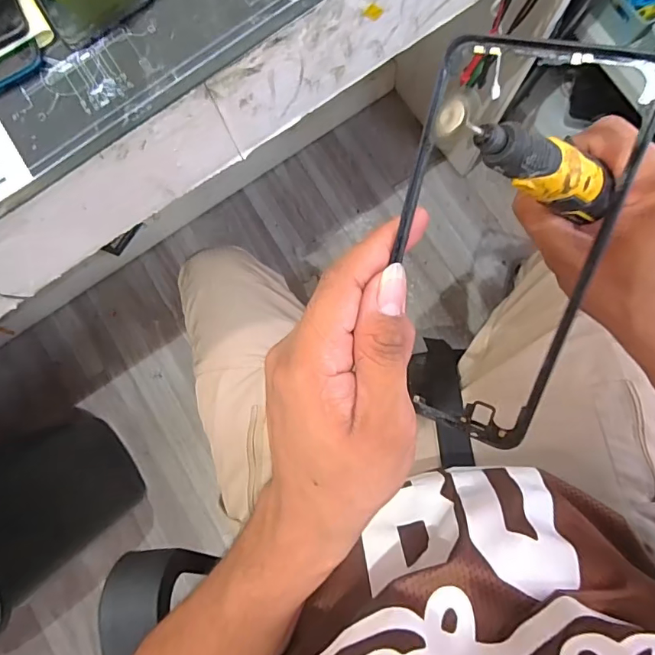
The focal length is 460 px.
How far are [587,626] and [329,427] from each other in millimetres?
169

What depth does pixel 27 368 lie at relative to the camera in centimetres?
109.6

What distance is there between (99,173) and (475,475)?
0.365m

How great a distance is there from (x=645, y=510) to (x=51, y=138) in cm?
56.3

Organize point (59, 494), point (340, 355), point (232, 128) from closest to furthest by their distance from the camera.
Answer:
1. point (340, 355)
2. point (232, 128)
3. point (59, 494)

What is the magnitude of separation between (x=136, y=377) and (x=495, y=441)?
3.386ft

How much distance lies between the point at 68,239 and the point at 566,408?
1.584 ft

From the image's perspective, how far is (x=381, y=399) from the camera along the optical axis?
195mm

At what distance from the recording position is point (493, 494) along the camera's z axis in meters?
0.339

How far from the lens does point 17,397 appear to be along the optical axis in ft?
3.550

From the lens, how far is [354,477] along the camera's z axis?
0.196 meters

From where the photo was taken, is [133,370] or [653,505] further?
[133,370]

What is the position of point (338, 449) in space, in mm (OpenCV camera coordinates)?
(4, 49, 192)

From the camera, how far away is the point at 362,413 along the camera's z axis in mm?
196

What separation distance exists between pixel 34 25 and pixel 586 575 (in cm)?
51.2

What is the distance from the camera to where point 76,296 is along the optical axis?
110.8 centimetres

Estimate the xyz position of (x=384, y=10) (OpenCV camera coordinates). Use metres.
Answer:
(0.043, -0.246, 0.342)

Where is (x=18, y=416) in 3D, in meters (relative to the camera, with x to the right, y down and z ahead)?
(-0.714, 0.200, 1.068)

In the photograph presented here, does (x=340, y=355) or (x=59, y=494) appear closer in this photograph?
(x=340, y=355)

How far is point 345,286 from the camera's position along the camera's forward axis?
0.629 ft

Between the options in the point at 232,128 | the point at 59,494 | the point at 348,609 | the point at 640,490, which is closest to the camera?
the point at 348,609

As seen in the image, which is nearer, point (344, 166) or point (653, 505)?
point (653, 505)

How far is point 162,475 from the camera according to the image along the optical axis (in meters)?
1.082
